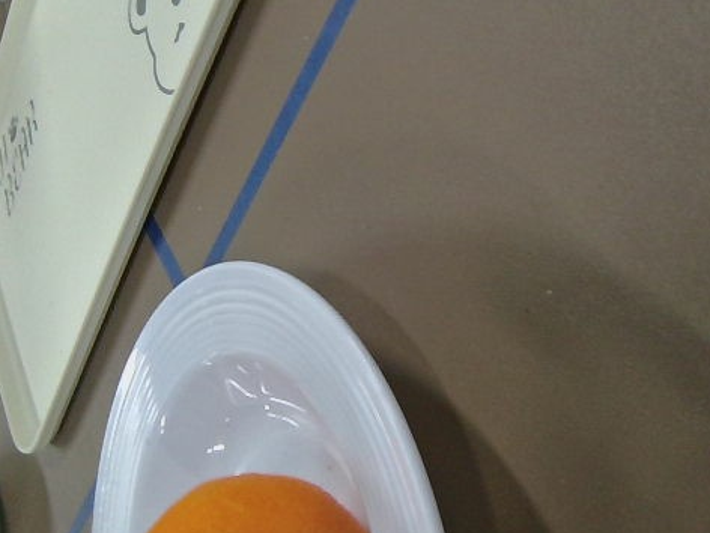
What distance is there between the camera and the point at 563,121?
0.18m

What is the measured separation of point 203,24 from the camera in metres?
0.30

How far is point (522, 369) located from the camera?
18.4 cm

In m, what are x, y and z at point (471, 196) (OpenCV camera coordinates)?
(0.034, -0.020, 0.202)

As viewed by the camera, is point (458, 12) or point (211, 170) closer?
point (458, 12)

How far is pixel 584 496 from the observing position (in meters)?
0.17

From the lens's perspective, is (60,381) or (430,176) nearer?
(430,176)

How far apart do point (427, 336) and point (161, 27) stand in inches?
9.12

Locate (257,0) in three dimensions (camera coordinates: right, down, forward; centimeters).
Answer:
(-4.0, -11.1, 29.3)

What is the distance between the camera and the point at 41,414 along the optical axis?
43.7 centimetres

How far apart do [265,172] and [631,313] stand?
0.16m

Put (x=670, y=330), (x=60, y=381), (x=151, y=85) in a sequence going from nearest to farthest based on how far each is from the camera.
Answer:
(x=670, y=330) < (x=151, y=85) < (x=60, y=381)

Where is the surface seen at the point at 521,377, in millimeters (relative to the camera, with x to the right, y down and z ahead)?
(45, 30, 185)

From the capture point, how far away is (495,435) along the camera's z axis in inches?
7.46

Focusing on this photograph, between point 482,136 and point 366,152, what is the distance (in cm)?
4.9

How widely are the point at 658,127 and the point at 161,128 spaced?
0.23 meters

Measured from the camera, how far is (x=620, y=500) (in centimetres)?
16.2

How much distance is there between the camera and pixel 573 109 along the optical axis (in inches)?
7.03

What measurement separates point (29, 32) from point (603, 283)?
0.48 meters

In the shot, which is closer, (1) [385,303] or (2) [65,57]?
(1) [385,303]

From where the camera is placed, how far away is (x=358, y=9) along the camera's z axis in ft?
0.80

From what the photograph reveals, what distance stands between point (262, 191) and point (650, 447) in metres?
0.18

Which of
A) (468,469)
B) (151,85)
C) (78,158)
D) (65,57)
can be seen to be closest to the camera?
(468,469)
